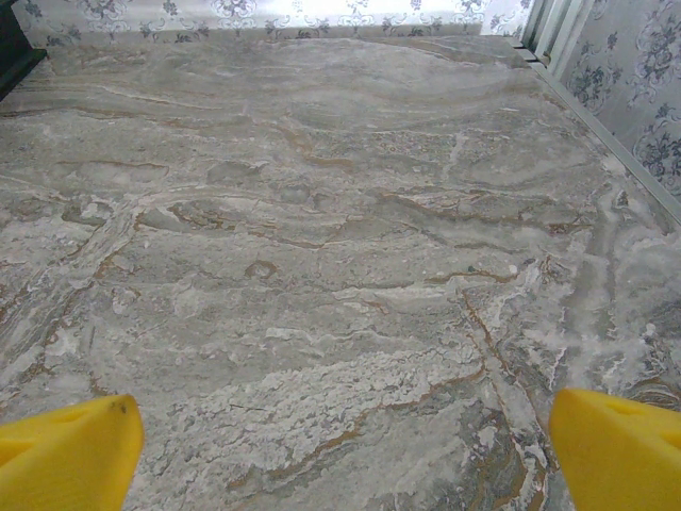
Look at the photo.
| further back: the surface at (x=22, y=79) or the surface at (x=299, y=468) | The surface at (x=22, y=79). |
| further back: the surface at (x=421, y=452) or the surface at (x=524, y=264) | The surface at (x=524, y=264). |
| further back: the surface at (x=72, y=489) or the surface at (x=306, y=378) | The surface at (x=306, y=378). |
